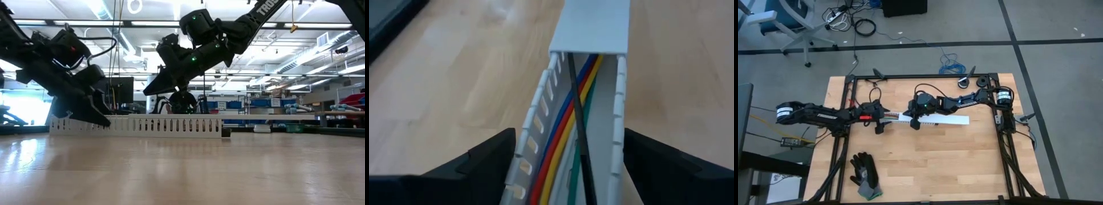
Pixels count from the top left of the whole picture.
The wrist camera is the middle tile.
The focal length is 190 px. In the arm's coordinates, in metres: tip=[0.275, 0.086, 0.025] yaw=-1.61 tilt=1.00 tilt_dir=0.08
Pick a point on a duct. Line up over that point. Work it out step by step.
Duct: pixel (591, 28)
Where the gripper would land: (570, 141)
Gap right in the image ≈ 0.021 m
Gap up in the image ≈ 0.068 m
Image right, in the arm's axes = (cos(yaw), sin(yaw)) = (cos(-1.61), sin(-1.61)) = (-0.039, -0.999)
Image up, in the arm's axes = (-sin(yaw), cos(yaw)) = (0.999, -0.039)
Move = gap right * image right + gap up * image up = 0.021 * (-0.039, -0.999) + 0.068 * (0.999, -0.039) = (0.067, -0.024) m
Goal = tip + move = (0.275, 0.086) + (0.067, -0.024) = (0.342, 0.062) m
Length of the move = sqrt(0.067^2 + (-0.024)^2) = 0.071 m
Lined up already (within 0.02 m)? 0.071 >= 0.02, so no
